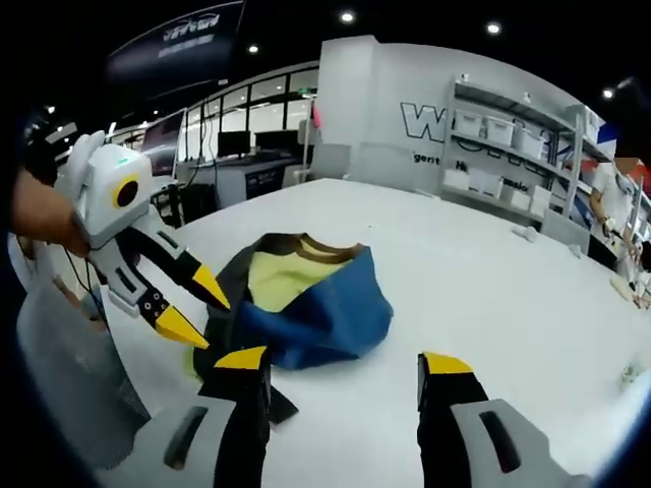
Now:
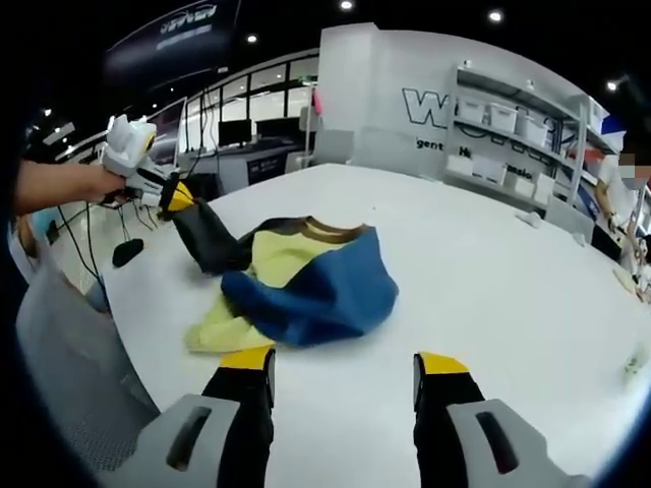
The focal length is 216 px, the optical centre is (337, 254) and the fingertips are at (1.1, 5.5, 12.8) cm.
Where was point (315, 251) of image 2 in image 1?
[310, 273]
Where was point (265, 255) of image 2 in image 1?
[261, 278]
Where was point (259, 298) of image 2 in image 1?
[255, 323]
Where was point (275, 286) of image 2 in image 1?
[271, 310]
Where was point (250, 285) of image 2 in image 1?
[246, 309]
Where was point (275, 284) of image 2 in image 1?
[271, 308]
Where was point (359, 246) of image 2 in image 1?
[354, 267]
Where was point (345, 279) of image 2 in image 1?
[340, 301]
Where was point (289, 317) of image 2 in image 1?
[285, 343]
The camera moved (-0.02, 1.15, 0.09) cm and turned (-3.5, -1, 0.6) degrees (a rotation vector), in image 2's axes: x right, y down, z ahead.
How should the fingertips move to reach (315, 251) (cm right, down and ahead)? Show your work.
In image 1: (310, 273)
Lens distortion: small
With the camera's turn undone = (310, 273) rotated by (3.5, 1, -0.6) degrees = (314, 260)
Disparity in y = 260 − 251 = 9 px, too small to triangulate
Depth by eye ≈ 35.0 cm
Right of the camera = (x − centre x) × depth ÷ focal length = (315 − 337) × 35.0 ÷ 216 = -3.6 cm
Down from the camera = (y − centre y) × depth ÷ focal length = (251 − 254) × 35.0 ÷ 216 = -0.5 cm
Offset = (right, down, depth) − fingertips = (-3.6, -0.5, 35.0) − (1.1, 5.5, 12.8) = (-4.7, -6.0, 22.2) cm
Between the fingers? no
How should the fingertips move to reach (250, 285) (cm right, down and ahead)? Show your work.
In image 1: (246, 309)
Lens distortion: small
With the camera's turn undone = (246, 309) rotated by (3.5, 1, -0.6) degrees = (252, 296)
Disparity in y = 296 − 285 = 11 px
Pixels from centre = 296 − 254 = 42 px
Depth = (focal length × move down − pixels from centre × move ahead) ÷ disparity = (216 × 1.15 − 42 × 0.09) ÷ 11 = (248.4 − 3.78) ÷ 11 = 244.62 ÷ 11 = 22.2 cm
Right of the camera ≈ -9.5 cm
Down from the camera ≈ 3.4 cm
Offset = (right, down, depth) − fingertips = (-9.5, 3.4, 22.2) − (1.1, 5.5, 12.8) = (-10.6, -2.1, 9.4) cm
Between the fingers? no
